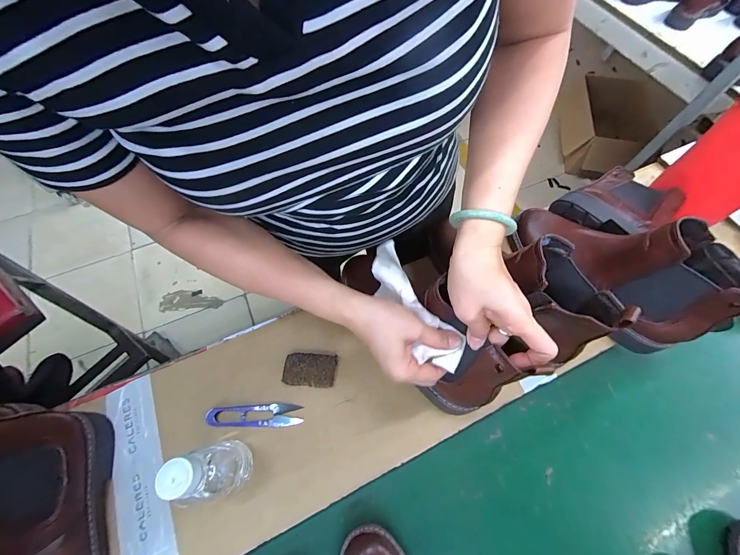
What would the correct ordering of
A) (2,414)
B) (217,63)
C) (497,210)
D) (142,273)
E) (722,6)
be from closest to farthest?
1. (217,63)
2. (497,210)
3. (2,414)
4. (722,6)
5. (142,273)

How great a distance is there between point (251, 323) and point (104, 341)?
0.506 meters

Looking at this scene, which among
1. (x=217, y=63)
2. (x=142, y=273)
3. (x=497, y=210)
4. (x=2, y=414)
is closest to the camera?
(x=217, y=63)

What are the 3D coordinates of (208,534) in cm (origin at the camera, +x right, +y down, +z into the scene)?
(-18.4, 29.2, 35.9)

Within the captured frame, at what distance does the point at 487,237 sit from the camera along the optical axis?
0.278 metres

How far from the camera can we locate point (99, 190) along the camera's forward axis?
24.5 centimetres

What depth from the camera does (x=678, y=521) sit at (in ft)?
1.318

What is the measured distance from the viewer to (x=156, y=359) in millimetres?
904

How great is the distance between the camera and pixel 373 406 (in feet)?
1.398

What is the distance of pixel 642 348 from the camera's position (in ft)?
1.447

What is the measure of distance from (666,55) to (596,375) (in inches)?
38.26

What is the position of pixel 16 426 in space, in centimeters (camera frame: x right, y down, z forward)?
(-34.6, 14.6, 31.0)

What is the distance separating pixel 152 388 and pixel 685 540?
71.1 centimetres

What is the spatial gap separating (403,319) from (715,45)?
1.389 metres

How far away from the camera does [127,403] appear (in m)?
0.417

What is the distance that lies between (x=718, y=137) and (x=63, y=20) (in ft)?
2.306

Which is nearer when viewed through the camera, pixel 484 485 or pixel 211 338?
pixel 484 485

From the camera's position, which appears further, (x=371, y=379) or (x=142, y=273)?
(x=142, y=273)

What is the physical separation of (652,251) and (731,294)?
80 millimetres

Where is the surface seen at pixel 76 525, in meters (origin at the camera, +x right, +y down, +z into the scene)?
(-0.304, 0.257, 0.328)

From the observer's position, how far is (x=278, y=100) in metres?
0.192

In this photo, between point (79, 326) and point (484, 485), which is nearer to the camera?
point (484, 485)

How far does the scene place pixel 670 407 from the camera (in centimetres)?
46.9
